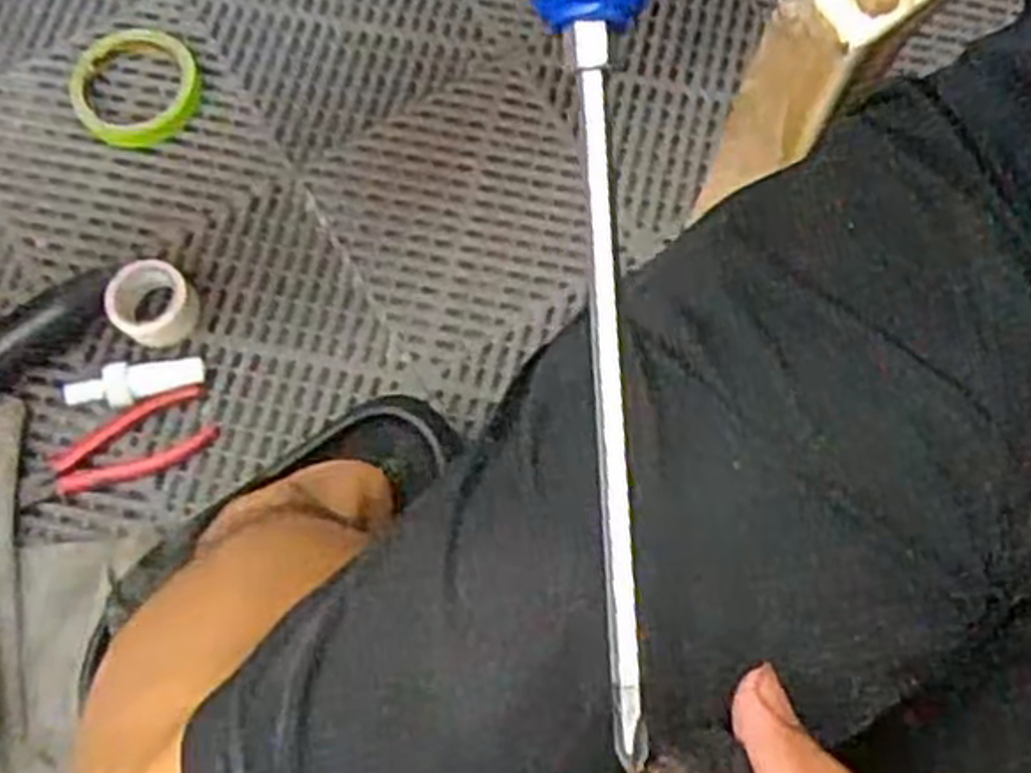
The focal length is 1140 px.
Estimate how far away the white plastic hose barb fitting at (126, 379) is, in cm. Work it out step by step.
Edge pixels: (63, 401), (204, 361)
True span parallel to the image plane ≈ 10.4 cm
Span in pixels = √((204 - 63)² + (401 - 361)²) = 147 px
Depth = focal length · true span / span in pixels = 1140 · 10.4 / 147 = 80.7 cm
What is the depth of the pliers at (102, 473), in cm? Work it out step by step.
Edge pixels: (19, 504), (220, 432)
True span parallel to the image plane ≈ 15.0 cm
Span in pixels = √((220 - 19)² + (504 - 432)²) = 214 px
Depth = focal length · true span / span in pixels = 1140 · 15.0 / 214 = 79.9 cm
